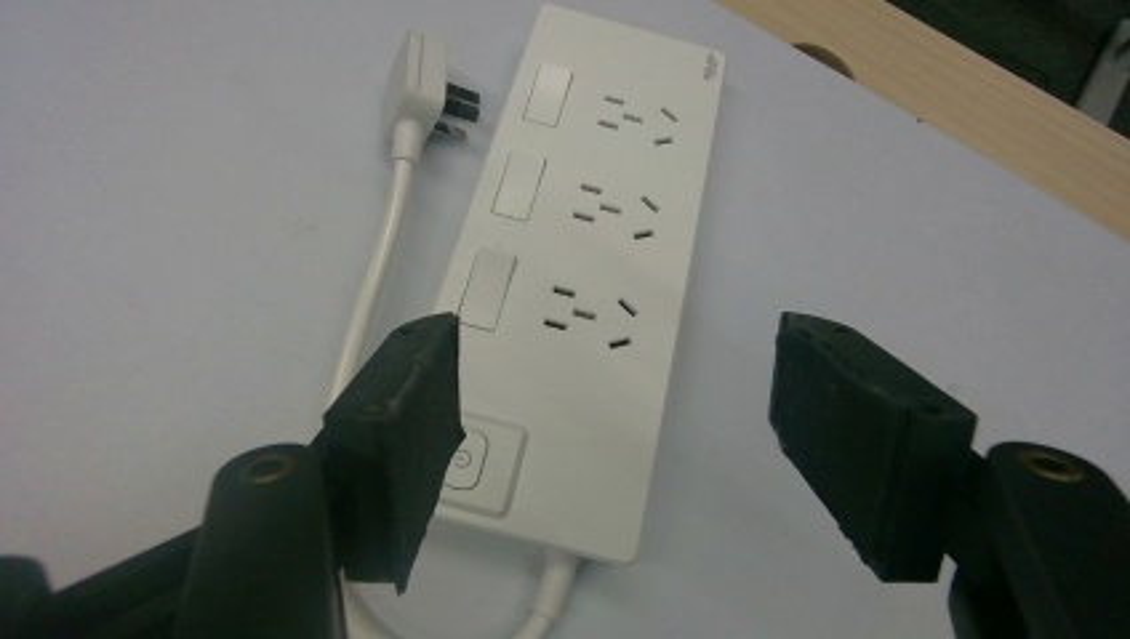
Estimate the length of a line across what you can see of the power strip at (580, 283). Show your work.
True span ≈ 8.2 cm
Edge pixels: (454, 261), (682, 302)
Apparent span = sqrt((682 - 454)^2 + (302 - 261)^2) = 232 px
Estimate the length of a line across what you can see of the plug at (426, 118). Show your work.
True span ≈ 4.5 cm
Edge pixels: (412, 161), (447, 54)
Apparent span = sqrt((447 - 412)^2 + (161 - 54)^2) = 113 px
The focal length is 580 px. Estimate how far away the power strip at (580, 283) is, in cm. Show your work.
Depth = focal length * true span / apparent span = 580 * 8.2 / 232 = 20.5 cm
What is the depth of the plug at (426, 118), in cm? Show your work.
Depth = focal length * true span / apparent span = 580 * 4.5 / 113 = 23.1 cm
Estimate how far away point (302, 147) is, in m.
0.240
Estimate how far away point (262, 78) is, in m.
0.249
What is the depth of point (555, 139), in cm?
22.5
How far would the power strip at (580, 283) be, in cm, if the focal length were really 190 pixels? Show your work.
Depth = focal length * true span / apparent span = 190 * 8.2 / 232 = 6.7 cm
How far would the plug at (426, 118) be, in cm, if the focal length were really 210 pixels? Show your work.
Depth = focal length * true span / apparent span = 210 * 4.5 / 113 = 8.4 cm
